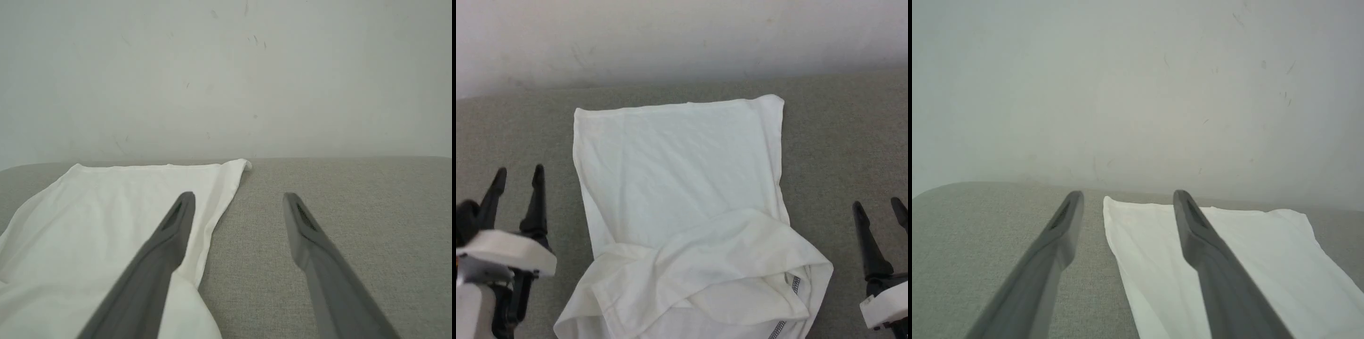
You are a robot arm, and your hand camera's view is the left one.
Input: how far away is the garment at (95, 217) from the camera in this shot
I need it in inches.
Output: Roughly 13.5 in from the viewpoint.
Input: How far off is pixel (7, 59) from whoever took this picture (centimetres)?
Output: Around 57.0 cm.
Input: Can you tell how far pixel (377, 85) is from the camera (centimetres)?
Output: Estimated at 47.1 cm.
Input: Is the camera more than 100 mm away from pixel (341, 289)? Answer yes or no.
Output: No.
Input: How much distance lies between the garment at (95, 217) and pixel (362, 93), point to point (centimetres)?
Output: I'd say 56.1 cm.
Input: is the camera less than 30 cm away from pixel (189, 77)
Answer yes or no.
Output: No.
